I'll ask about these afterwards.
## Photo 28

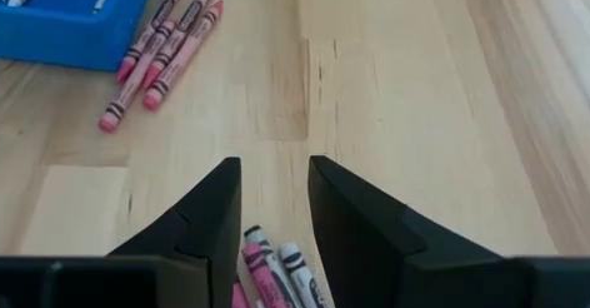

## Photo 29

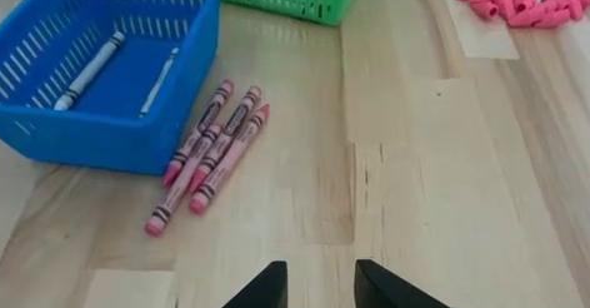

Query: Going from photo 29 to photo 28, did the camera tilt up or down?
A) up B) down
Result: B)
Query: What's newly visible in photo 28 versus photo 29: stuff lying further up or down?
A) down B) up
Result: A)
